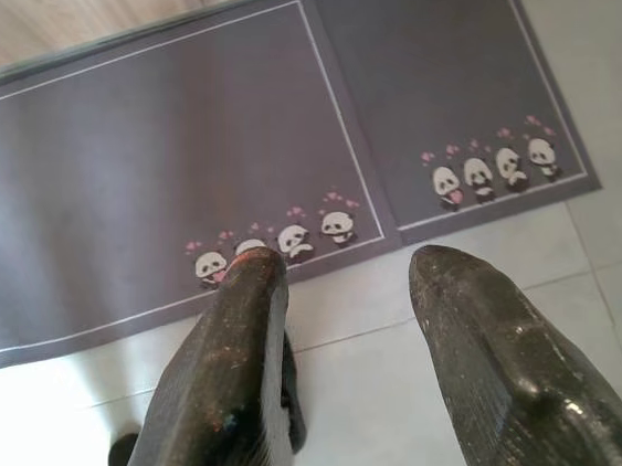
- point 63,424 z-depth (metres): 0.645
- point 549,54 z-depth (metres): 0.703
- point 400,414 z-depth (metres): 0.630
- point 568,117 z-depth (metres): 0.682
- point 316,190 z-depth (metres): 0.665
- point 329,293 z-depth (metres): 0.654
